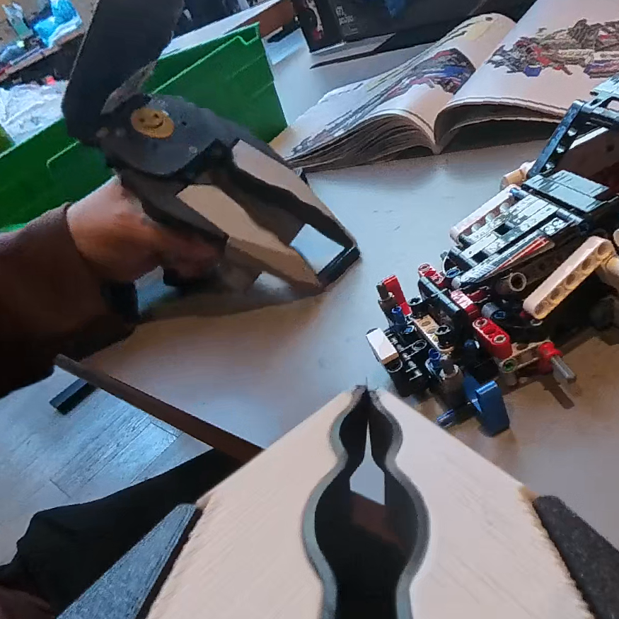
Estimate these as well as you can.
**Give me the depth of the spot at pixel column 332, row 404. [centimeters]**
Around 12.5 centimeters

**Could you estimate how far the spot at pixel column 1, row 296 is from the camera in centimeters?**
Around 43.1 centimeters

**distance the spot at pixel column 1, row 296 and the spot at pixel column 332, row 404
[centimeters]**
Around 37.3 centimeters

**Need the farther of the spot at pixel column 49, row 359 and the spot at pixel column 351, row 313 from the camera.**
The spot at pixel column 49, row 359

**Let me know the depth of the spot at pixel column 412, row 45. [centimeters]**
Around 81.6 centimeters

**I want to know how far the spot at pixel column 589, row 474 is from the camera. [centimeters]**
Around 18.6 centimeters

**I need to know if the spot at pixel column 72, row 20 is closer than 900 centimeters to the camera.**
Yep

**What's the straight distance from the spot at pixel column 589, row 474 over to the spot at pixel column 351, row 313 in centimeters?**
Around 18.7 centimeters

